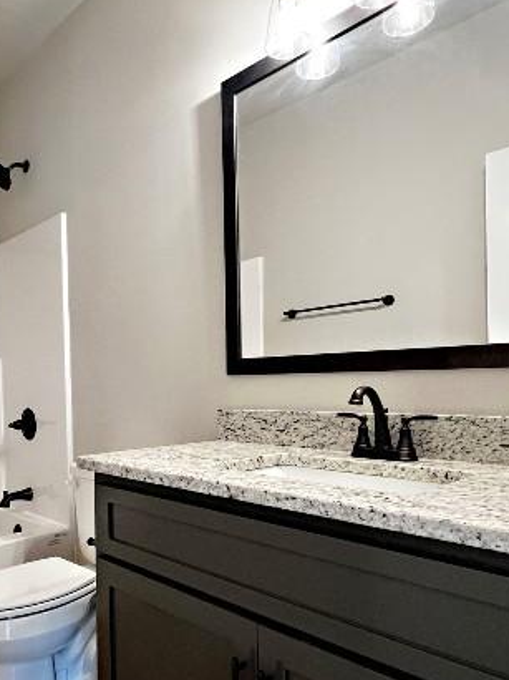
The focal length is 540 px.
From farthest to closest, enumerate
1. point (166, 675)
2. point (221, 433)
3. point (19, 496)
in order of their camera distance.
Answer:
point (19, 496), point (221, 433), point (166, 675)

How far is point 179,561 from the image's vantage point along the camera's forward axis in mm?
1018

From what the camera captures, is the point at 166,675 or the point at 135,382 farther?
the point at 135,382

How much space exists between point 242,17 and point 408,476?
1393mm

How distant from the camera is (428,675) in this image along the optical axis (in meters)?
0.69

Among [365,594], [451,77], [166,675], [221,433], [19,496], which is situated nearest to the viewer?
[365,594]

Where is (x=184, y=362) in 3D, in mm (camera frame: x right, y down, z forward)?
(-243, 84, 1815)

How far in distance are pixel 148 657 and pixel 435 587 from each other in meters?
0.69

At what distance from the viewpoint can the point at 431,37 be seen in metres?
1.37

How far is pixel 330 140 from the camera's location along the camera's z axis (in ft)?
5.01

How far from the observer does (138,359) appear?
1974mm

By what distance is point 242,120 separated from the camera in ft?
5.57

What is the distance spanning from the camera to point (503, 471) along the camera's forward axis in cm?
110

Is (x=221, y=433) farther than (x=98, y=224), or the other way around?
(x=98, y=224)

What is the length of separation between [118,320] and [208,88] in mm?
838

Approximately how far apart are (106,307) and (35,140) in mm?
1044

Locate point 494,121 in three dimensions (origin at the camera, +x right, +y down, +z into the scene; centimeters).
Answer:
(48, -43, 126)

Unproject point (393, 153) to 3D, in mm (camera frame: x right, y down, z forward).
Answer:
(312, -425, 1407)

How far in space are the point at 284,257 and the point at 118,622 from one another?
3.44 feet

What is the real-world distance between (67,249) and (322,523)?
6.20 feet

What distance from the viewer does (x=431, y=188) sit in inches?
52.7

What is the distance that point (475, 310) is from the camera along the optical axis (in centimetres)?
125

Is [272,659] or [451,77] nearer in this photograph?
[272,659]
